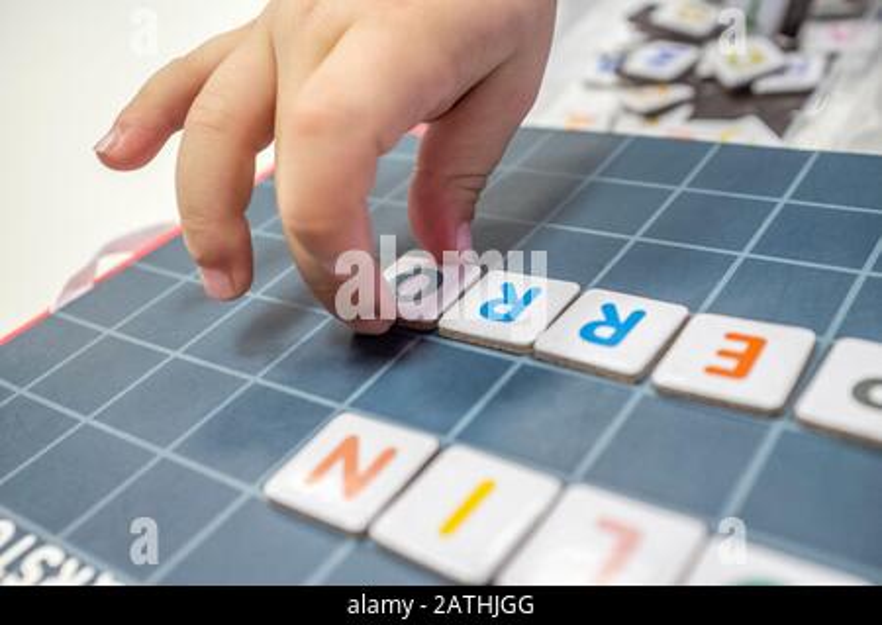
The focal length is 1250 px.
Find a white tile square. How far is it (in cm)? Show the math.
Location: (606, 543)
Edge pixels: (514, 557), (704, 533)
Span in pixels = sqrt((704 - 514)^2 + (557 - 533)^2) = 192 px
True span ≈ 2.2 cm
Distance from the camera = focal length * true span / span in pixels = 1250 * 2.2 / 192 = 14.3 cm
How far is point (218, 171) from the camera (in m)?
0.190
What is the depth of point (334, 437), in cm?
16.7
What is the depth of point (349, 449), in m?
0.165
